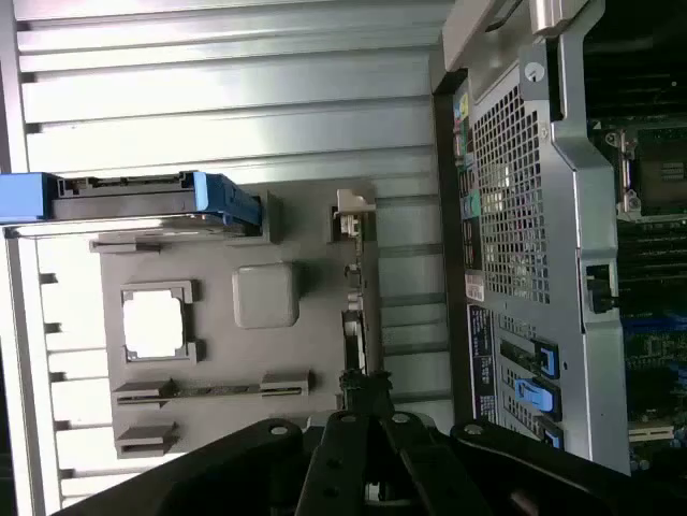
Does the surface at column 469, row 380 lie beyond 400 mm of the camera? no
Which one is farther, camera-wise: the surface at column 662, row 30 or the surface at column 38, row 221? the surface at column 662, row 30
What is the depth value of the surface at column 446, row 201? 316 mm
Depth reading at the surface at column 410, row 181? 330 mm
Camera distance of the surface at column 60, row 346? 337 mm
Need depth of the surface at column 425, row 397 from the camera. 334 mm
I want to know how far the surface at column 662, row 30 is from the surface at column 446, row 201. 189 mm
